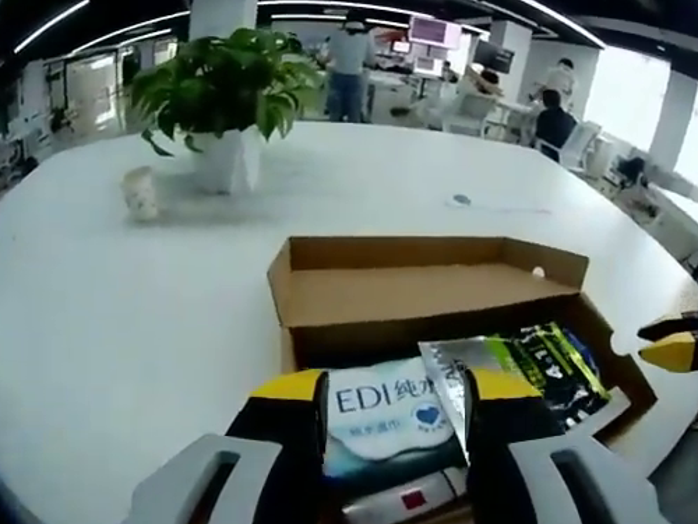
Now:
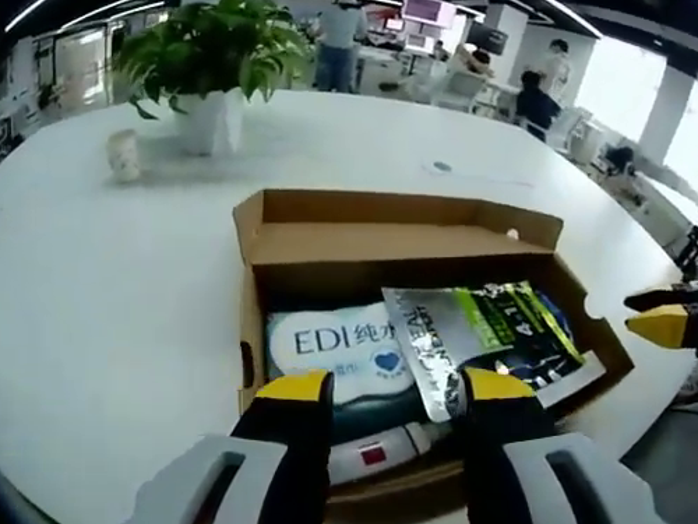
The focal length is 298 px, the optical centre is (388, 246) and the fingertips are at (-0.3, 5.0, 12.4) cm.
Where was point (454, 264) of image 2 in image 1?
[486, 313]
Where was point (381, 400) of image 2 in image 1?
[423, 452]
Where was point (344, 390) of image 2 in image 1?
[387, 445]
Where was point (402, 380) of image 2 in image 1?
[443, 433]
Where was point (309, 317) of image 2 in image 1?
[348, 375]
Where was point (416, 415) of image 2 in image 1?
[454, 461]
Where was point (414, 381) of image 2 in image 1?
[454, 432]
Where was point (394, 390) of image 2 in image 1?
[435, 442]
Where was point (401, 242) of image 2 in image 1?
[430, 288]
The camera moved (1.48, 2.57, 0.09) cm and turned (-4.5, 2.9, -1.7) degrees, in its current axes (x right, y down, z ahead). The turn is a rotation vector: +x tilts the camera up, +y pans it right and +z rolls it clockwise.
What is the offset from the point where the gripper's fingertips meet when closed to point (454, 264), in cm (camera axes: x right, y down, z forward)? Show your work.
In image 1: (486, 313)
Lens distortion: too large to triangulate
Estimated depth ≈ 24.7 cm
Right of the camera ≈ 5.6 cm
Down from the camera ≈ 1.6 cm
From the fingertips = (right, down, depth) − fingertips = (5.6, 1.6, 24.7) − (-0.3, 5.0, 12.4) = (5.9, -3.4, 12.3) cm
Between the fingers? no
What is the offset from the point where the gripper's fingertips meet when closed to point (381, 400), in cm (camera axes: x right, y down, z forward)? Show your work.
In image 1: (423, 452)
Lens distortion: too large to triangulate
Estimated depth ≈ 17.1 cm
Right of the camera ≈ -0.4 cm
Down from the camera ≈ 9.8 cm
From the fingertips = (right, down, depth) − fingertips = (-0.4, 9.8, 17.1) − (-0.3, 5.0, 12.4) = (-0.1, 4.8, 4.7) cm
Between the fingers? no
